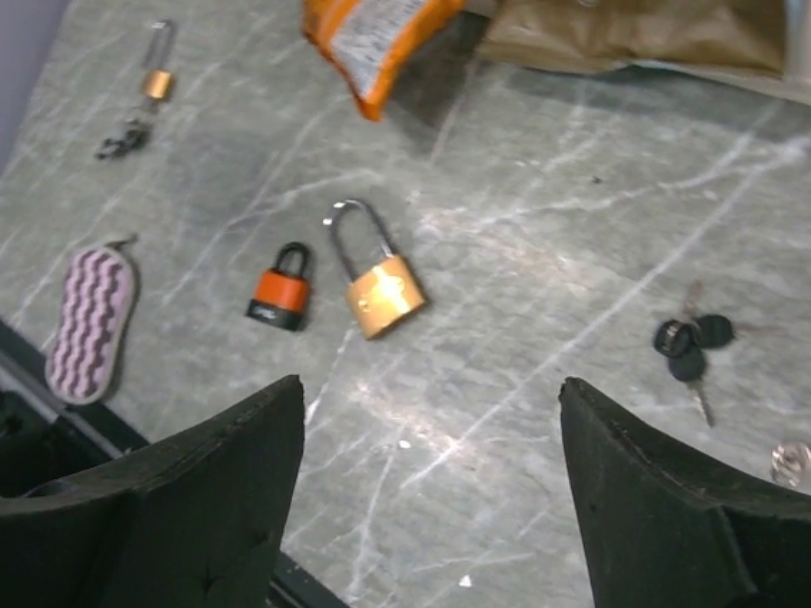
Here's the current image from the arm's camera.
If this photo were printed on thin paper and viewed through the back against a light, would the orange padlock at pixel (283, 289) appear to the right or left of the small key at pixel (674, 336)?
right
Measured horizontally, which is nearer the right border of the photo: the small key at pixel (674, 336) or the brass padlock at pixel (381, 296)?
the small key
